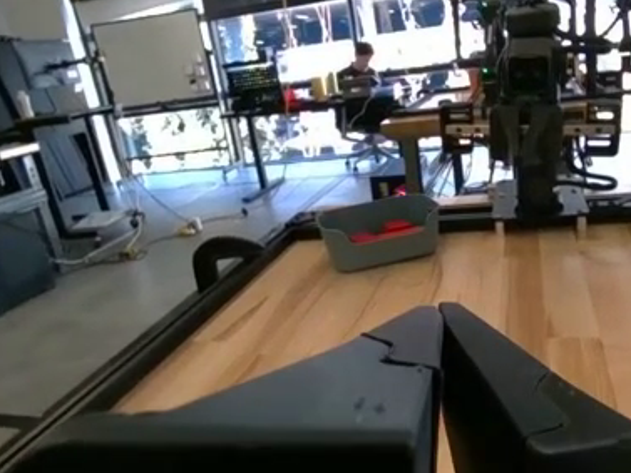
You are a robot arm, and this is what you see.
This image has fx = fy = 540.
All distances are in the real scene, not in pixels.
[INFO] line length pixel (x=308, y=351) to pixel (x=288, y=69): 4.33 m
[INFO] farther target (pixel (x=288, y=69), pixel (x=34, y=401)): Pixel (x=288, y=69)
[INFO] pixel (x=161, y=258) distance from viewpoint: 3.67 m
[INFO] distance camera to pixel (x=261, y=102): 4.39 m
